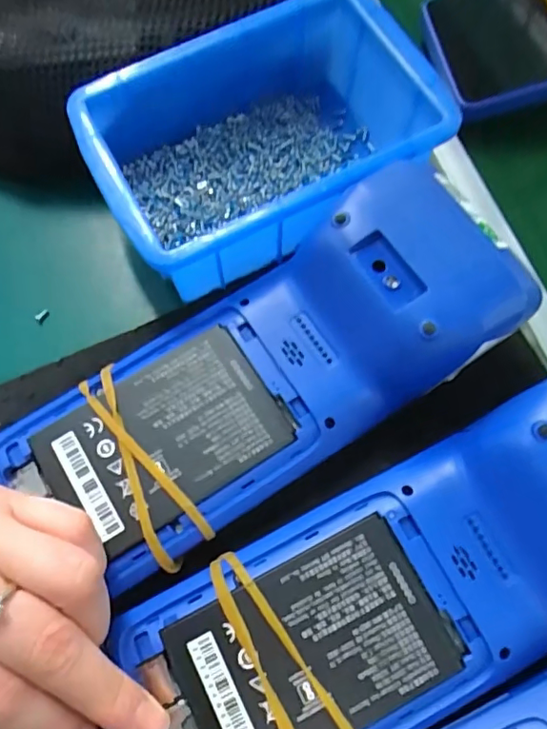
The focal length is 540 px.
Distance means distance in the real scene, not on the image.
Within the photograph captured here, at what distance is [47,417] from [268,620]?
0.12 m

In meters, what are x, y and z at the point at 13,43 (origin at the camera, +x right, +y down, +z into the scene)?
(-0.118, -0.146, 0.247)

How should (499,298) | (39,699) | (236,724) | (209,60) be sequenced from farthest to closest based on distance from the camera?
1. (209,60)
2. (499,298)
3. (236,724)
4. (39,699)

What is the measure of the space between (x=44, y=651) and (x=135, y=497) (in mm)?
60

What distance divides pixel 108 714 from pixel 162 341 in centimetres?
13.5

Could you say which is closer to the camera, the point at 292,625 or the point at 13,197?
the point at 292,625

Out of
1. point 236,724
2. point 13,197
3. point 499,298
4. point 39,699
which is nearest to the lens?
point 39,699

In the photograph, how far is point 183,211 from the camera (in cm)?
26.4

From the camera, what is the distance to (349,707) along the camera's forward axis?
0.18m

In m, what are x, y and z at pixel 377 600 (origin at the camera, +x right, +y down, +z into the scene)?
(0.037, 0.084, 0.190)

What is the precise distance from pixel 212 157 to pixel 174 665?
0.751 ft

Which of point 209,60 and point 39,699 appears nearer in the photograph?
point 39,699

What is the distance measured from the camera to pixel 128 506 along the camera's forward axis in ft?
0.66

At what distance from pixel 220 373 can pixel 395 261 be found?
0.263 ft

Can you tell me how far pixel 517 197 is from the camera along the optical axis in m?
0.64

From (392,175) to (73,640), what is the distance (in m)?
0.20

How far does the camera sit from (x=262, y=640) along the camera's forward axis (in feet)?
0.61

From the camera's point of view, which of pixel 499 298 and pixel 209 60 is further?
pixel 209 60

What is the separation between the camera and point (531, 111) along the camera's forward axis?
1.815ft

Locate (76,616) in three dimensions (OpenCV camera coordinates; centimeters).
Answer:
(-6.1, 7.8, 16.5)

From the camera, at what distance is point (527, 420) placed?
0.18 meters

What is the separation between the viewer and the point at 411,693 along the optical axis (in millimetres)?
181

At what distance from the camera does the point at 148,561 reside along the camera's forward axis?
199 millimetres
